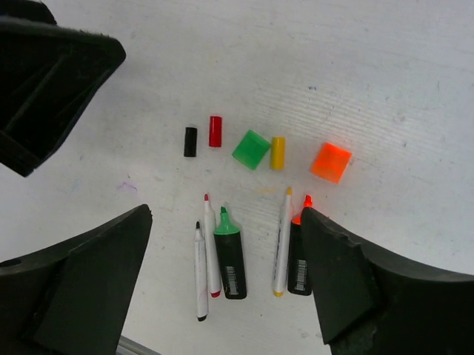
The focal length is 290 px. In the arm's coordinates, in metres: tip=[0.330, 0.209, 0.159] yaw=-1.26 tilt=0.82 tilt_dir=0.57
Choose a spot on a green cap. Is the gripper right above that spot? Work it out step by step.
Green cap: pixel (252, 148)
Spot straight below the gripper: (268, 184)
Error right in the picture ≈ -0.014 m
Error up in the picture ≈ 0.036 m
Picture right, in the arm's axes = (cos(yaw), sin(yaw)) = (cos(-1.26), sin(-1.26)) = (0.306, -0.952)
Picture up, in the arm's axes = (-sin(yaw), cos(yaw)) = (0.952, 0.306)
Move = error right · picture right + error up · picture up = -0.014 · (0.306, -0.952) + 0.036 · (0.952, 0.306) = (0.030, 0.024) m
New position = tip + move = (0.330, 0.209) + (0.030, 0.024) = (0.360, 0.233) m
Length of the move = √(0.030² + 0.024²) = 0.038 m
Lined up (within 0.02 m)? 0.038 ≥ 0.02, so no
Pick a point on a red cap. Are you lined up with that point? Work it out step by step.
Red cap: pixel (216, 120)
Spot straight below the gripper: (268, 184)
Error right in the picture ≈ -0.051 m
Error up in the picture ≈ 0.063 m
Picture right, in the arm's axes = (cos(yaw), sin(yaw)) = (cos(-1.26), sin(-1.26)) = (0.306, -0.952)
Picture up, in the arm's axes = (-sin(yaw), cos(yaw)) = (0.952, 0.306)
Move = error right · picture right + error up · picture up = -0.051 · (0.306, -0.952) + 0.063 · (0.952, 0.306) = (0.044, 0.068) m
New position = tip + move = (0.330, 0.209) + (0.044, 0.068) = (0.374, 0.277) m
Length of the move = √(0.044² + 0.068²) = 0.081 m
Lined up (within 0.02 m)? 0.081 ≥ 0.02, so no
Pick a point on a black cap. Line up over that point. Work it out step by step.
Black cap: pixel (191, 132)
Spot straight below the gripper: (268, 184)
Error right in the picture ≈ -0.078 m
Error up in the picture ≈ 0.050 m
Picture right, in the arm's axes = (cos(yaw), sin(yaw)) = (cos(-1.26), sin(-1.26)) = (0.306, -0.952)
Picture up, in the arm's axes = (-sin(yaw), cos(yaw)) = (0.952, 0.306)
Move = error right · picture right + error up · picture up = -0.078 · (0.306, -0.952) + 0.050 · (0.952, 0.306) = (0.024, 0.090) m
New position = tip + move = (0.330, 0.209) + (0.024, 0.090) = (0.354, 0.299) m
Length of the move = √(0.024² + 0.090²) = 0.093 m
Already lined up (within 0.02 m)? 0.093 ≥ 0.02, so no
